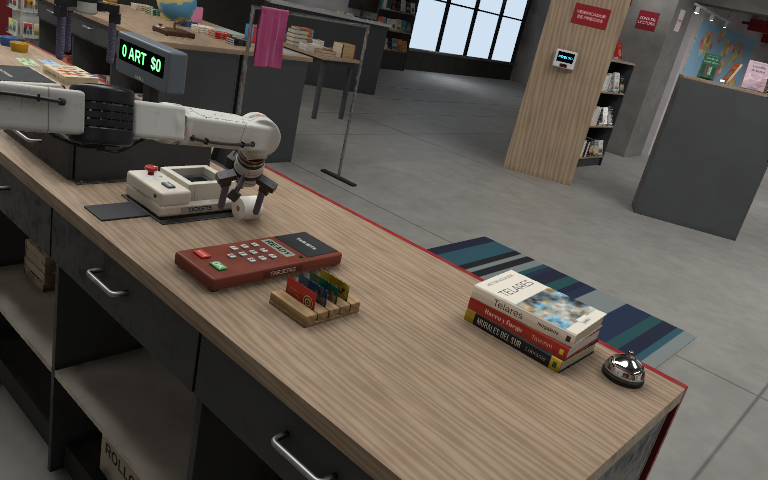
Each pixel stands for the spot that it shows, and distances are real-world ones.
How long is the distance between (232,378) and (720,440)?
2.57m

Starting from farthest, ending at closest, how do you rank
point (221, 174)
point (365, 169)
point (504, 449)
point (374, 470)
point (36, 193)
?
point (365, 169) → point (36, 193) → point (221, 174) → point (504, 449) → point (374, 470)

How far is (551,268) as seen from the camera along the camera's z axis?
4543 millimetres

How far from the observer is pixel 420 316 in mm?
1389

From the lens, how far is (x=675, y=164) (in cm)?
642.7

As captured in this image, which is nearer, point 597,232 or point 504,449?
point 504,449

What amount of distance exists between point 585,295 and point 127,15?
4204 millimetres

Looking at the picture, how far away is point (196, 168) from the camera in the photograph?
68.16 inches

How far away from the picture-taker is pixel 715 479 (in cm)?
263.5

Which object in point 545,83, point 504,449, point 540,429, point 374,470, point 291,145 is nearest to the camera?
point 374,470

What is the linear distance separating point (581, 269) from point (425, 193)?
156.5 centimetres

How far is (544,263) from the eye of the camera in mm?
4627

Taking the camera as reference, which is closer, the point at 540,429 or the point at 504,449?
the point at 504,449

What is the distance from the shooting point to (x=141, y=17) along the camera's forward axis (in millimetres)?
5424

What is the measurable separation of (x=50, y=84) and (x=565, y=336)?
7.021 feet

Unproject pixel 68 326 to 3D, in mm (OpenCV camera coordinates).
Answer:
(-866, 237, 1791)

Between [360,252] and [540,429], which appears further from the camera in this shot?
[360,252]

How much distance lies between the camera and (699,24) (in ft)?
32.94

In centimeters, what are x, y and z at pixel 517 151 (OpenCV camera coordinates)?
(148.1, -98.2, 723.6)

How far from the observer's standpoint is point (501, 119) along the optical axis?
35.665ft

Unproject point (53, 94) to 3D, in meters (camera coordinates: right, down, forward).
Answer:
(-0.531, -0.234, 1.048)

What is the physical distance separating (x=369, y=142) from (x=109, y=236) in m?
5.75

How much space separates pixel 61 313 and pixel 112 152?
81.0 centimetres
